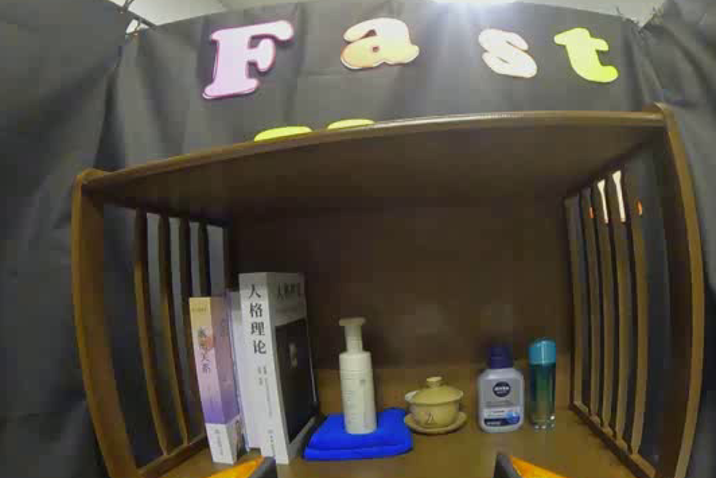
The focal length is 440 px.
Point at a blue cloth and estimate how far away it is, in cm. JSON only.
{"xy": [333, 445], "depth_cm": 51.2}
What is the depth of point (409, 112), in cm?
119.1
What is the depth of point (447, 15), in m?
1.233
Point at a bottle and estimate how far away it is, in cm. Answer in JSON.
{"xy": [499, 381], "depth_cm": 55.9}
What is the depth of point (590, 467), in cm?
41.9
